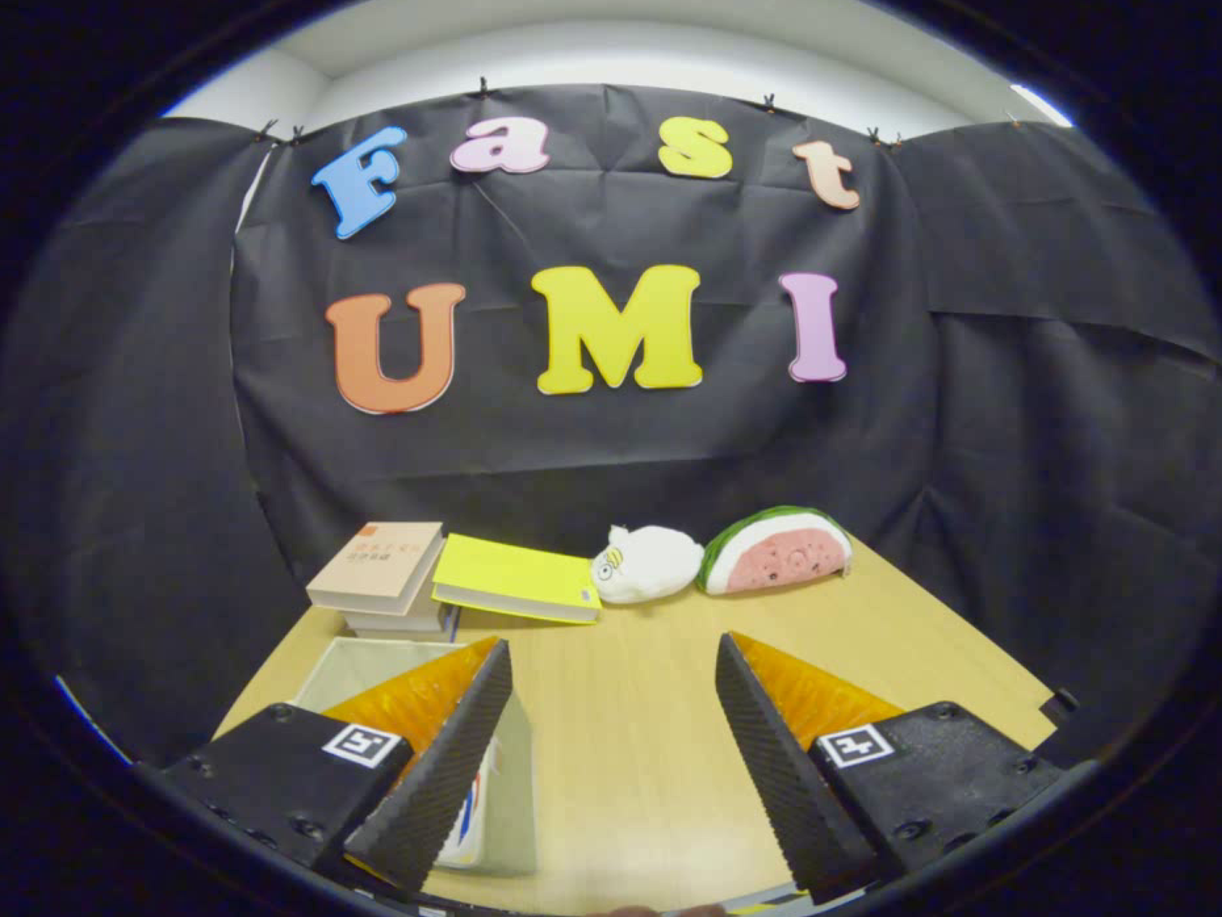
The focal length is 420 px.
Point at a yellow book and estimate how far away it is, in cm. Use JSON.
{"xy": [510, 580], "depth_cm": 60.7}
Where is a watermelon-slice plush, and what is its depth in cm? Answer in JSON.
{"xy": [785, 547], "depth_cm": 65.1}
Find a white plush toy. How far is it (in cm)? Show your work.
Location: (644, 566)
Opposite edges: (591, 564), (699, 564)
Size in pixels = 699 - 591 = 108 px
Actual size: about 17.8 cm
Depth = focal length * actual size / size in pixels = 420 * 17.8 / 108 = 69.2 cm
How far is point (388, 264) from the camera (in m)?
0.730
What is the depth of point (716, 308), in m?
0.846
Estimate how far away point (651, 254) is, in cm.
79.8
